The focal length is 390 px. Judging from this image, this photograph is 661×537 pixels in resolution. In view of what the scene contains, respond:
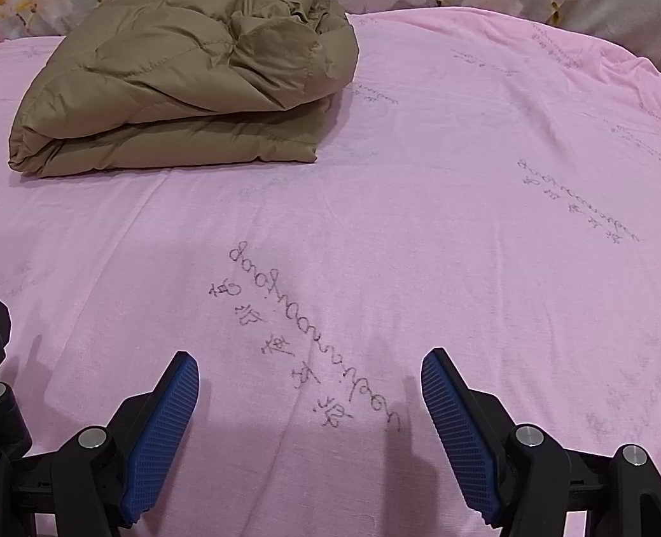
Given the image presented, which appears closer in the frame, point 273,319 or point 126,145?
point 273,319

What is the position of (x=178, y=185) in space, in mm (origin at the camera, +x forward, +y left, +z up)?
(228, 94, 51)

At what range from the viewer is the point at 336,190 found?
22.8cm

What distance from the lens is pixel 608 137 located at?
1.062 feet

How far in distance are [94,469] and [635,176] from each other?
0.408 m

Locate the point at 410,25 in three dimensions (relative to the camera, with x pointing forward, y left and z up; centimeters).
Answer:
(50.5, -12.4, 36.3)

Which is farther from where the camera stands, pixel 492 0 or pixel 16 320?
pixel 492 0

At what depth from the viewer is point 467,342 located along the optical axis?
6.17 inches

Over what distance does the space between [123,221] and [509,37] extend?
0.590 metres

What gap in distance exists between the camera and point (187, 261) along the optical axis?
183 mm

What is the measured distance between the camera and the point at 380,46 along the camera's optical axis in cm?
43.3

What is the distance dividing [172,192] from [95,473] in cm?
18.9

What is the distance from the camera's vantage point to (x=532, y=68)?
1.455 ft

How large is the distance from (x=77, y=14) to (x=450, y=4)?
25.63 inches

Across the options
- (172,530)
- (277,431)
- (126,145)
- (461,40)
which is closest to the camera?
(172,530)

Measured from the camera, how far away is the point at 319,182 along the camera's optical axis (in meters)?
0.233

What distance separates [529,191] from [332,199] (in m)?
0.135

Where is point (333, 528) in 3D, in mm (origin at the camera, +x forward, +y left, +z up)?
(105, -2, -82)

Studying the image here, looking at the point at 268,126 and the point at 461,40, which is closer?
the point at 268,126

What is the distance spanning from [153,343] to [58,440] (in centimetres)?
5.8

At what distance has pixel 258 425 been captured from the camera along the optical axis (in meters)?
0.129

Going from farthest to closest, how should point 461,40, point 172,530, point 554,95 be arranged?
1. point 461,40
2. point 554,95
3. point 172,530

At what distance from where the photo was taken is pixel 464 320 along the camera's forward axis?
0.164 metres
